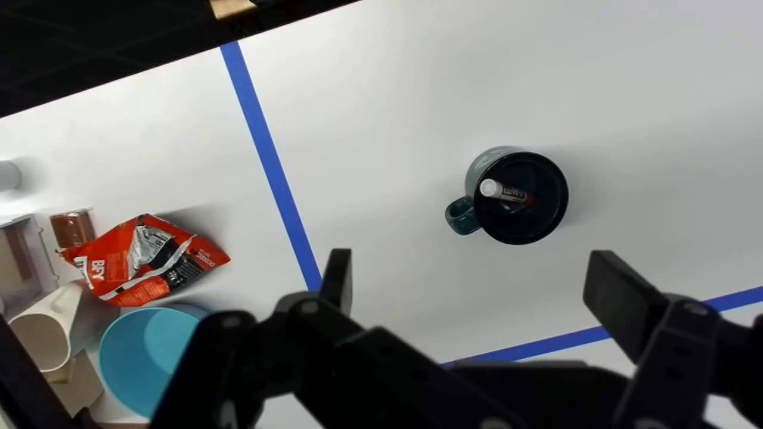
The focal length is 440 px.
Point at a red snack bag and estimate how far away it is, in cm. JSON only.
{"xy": [146, 257], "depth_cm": 52.2}
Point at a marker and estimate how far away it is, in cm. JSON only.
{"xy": [493, 189], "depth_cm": 45.4}
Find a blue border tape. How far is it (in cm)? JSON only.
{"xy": [231, 49], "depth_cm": 52.5}
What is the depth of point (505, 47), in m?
0.515
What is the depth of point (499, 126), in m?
0.542
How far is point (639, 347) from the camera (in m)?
0.129
